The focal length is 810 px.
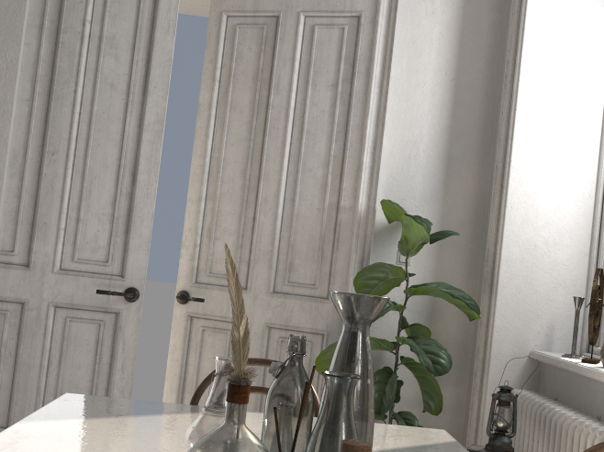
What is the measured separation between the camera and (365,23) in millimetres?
4514

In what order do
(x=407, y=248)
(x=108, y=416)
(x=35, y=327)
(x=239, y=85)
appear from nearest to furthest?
1. (x=108, y=416)
2. (x=407, y=248)
3. (x=35, y=327)
4. (x=239, y=85)

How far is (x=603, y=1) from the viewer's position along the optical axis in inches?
164

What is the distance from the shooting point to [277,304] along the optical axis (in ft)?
14.9

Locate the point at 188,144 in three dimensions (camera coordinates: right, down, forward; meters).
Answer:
(-6.23, -4.49, 45.32)

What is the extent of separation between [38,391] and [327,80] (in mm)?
2290

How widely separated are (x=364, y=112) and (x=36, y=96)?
1757mm

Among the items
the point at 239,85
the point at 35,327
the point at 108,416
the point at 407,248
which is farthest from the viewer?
the point at 239,85

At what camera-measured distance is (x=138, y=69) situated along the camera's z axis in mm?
4453

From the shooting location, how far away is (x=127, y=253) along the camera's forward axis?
437cm

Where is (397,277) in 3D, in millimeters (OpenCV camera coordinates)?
(486, 260, 4096)

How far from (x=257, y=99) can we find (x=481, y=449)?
2.46m

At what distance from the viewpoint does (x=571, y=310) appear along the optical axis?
160 inches

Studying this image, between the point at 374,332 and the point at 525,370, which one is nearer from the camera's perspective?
the point at 525,370

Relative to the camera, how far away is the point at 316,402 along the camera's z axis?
2.41 m

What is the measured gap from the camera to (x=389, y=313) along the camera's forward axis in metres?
4.39

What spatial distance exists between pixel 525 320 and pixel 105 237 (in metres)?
2.24

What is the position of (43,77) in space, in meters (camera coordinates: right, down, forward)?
(-1.38, -0.79, 4.43)

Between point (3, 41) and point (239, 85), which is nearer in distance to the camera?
point (3, 41)

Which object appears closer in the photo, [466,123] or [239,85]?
[466,123]

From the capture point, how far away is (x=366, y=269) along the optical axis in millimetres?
4208

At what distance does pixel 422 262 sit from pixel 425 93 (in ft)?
3.06

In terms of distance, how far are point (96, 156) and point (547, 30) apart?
96.5 inches
